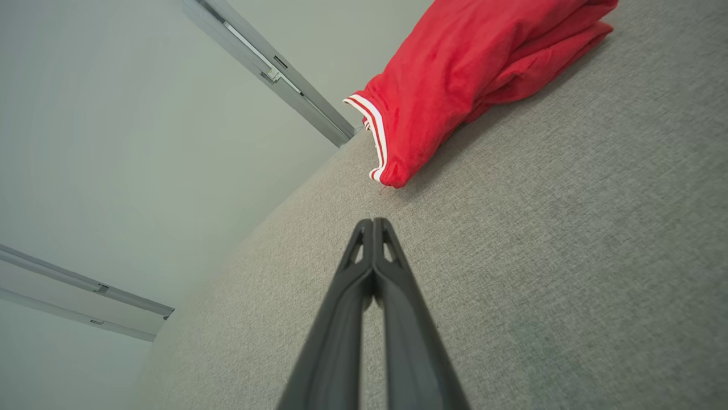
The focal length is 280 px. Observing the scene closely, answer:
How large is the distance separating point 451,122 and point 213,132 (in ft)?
2.213

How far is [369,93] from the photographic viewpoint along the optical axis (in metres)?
0.313

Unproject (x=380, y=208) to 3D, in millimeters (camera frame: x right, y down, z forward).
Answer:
(15, 4, 263)

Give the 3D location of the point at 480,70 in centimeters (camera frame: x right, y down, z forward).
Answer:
(8.1, -9.4, 19.6)

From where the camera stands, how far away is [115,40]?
0.555 metres

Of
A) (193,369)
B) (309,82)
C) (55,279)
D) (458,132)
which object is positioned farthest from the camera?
(55,279)

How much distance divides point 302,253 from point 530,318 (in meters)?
0.232

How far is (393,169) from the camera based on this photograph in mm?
226

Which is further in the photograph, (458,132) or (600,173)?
(458,132)

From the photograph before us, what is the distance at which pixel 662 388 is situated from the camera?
0.101 meters

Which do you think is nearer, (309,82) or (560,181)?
(560,181)

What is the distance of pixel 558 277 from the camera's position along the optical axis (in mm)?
142

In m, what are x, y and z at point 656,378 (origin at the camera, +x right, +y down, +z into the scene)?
(0.115, 0.069, 0.104)

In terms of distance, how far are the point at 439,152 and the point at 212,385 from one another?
34.9cm

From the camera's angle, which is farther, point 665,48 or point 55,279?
point 55,279

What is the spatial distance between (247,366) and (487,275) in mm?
250

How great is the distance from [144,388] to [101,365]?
1.866 feet

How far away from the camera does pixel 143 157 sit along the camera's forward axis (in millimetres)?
709

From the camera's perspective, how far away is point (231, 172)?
2.531 feet

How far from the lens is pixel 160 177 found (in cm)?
74.8

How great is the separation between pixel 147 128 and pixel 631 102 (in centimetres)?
86.6

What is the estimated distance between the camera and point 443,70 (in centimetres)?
21.0

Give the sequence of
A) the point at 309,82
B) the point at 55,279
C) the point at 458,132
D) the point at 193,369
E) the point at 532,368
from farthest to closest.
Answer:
the point at 55,279, the point at 309,82, the point at 193,369, the point at 458,132, the point at 532,368
